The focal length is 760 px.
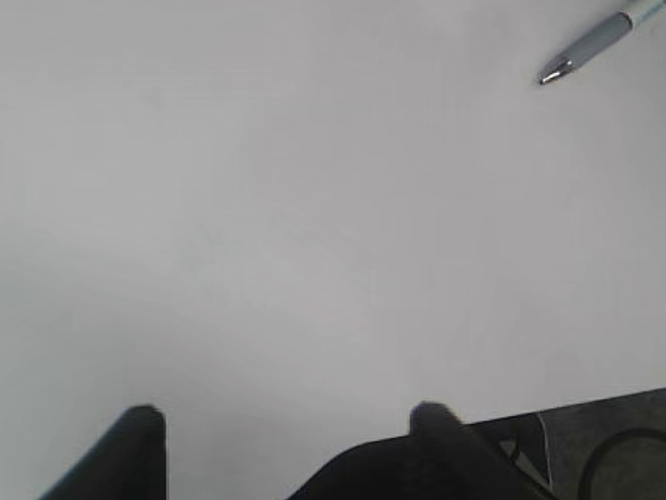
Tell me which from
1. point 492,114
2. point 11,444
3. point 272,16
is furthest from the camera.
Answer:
point 492,114

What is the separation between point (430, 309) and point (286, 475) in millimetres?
109

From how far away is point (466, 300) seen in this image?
39.4cm

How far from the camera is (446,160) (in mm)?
390

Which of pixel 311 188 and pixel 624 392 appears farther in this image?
pixel 624 392

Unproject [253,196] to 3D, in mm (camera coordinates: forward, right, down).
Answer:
(366, -38, -26)

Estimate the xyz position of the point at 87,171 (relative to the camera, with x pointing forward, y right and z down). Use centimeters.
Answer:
(34.6, -11.3, -3.6)

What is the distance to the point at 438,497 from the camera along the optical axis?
0.100m

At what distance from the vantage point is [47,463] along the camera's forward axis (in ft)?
1.125

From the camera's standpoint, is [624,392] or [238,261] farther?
[624,392]

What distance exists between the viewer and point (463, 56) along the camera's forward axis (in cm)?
39.2

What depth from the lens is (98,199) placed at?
0.347m

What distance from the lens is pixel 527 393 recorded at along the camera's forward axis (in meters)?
0.404

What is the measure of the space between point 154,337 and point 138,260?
0.037 metres

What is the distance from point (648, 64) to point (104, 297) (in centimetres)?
30.3

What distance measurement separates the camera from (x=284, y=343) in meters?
0.371

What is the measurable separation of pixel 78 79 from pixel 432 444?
0.293m

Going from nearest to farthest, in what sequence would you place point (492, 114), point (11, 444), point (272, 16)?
point (11, 444), point (272, 16), point (492, 114)

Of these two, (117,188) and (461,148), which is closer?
(117,188)

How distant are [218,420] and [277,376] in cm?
3.5

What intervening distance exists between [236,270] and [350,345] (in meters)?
0.068

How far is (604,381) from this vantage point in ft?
1.362

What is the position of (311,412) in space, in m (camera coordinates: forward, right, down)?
(0.375, -0.011, 0.080)
